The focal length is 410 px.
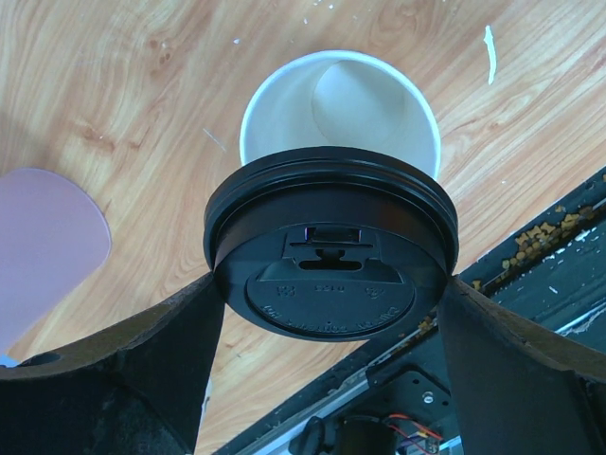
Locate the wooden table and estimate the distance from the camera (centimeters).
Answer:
(68, 85), 31.1 centimeters

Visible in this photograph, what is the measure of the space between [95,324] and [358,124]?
341mm

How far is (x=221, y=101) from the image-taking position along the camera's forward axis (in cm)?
29.3

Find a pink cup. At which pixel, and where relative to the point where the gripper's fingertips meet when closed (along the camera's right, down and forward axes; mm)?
(11, 242), offset (-207, -9, 142)

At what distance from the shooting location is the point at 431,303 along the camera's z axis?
0.444 ft

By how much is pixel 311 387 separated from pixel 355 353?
69 mm

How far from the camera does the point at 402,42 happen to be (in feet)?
0.821

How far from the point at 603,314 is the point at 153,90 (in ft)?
1.260

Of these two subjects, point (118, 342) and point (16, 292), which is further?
point (16, 292)

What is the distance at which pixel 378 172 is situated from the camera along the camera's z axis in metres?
0.110

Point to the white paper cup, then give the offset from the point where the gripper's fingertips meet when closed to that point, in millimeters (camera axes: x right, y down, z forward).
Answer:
(340, 104), offset (15, -101, 125)

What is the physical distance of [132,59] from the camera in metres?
0.291

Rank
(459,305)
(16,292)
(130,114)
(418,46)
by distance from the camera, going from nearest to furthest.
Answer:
(459,305), (418,46), (16,292), (130,114)

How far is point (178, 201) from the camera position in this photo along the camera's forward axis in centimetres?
34.1

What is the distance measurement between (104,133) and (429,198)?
28.7 cm

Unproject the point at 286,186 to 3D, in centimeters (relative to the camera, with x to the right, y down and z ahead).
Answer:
(-0.4, -1.1, 11.3)

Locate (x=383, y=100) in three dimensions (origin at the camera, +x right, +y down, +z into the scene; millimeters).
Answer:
(54, -84, 266)

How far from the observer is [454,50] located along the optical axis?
0.246 meters

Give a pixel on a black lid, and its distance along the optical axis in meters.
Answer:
(331,254), 0.121 meters

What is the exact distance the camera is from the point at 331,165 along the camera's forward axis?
10.9cm

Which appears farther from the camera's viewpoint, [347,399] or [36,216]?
[347,399]
